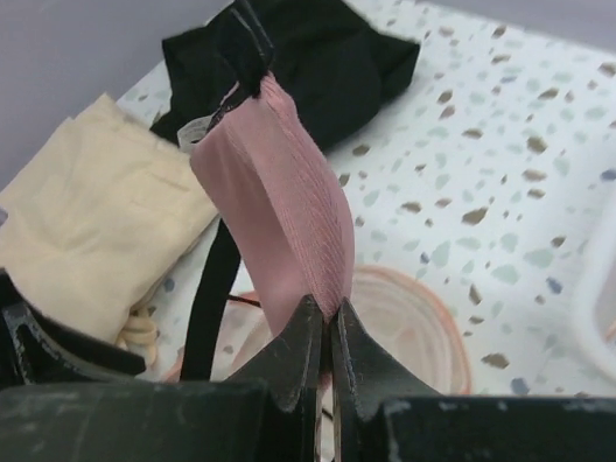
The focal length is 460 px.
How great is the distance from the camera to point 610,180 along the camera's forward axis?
0.402m

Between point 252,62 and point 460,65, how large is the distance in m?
0.433

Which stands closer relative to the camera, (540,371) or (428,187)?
(540,371)

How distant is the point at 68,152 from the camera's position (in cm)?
51.4

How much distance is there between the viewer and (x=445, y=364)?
1.155ft

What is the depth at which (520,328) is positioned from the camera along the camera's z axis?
1.160 ft

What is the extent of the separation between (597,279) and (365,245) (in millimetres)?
205

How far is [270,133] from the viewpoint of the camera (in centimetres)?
14.8

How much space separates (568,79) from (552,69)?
0.023m

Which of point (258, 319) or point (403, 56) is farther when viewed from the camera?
point (403, 56)

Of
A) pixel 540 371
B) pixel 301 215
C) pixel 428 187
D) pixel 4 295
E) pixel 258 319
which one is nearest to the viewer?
pixel 301 215

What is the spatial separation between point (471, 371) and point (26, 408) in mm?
358

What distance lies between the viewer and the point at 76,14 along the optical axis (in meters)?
0.575

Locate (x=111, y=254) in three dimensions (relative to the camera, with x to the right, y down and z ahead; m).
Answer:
(-0.182, 0.022, 0.432)

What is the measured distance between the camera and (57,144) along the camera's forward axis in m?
0.530

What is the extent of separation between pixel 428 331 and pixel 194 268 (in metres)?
0.233

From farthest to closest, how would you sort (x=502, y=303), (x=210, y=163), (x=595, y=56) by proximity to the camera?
(x=595, y=56)
(x=502, y=303)
(x=210, y=163)

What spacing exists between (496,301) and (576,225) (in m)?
0.102

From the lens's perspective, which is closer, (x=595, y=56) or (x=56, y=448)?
(x=56, y=448)

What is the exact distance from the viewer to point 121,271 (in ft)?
1.377

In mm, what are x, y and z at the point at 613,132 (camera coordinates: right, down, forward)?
(293, -95, 427)

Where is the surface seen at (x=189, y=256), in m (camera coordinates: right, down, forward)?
(-0.118, 0.026, 0.467)

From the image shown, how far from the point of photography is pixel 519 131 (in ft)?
1.485
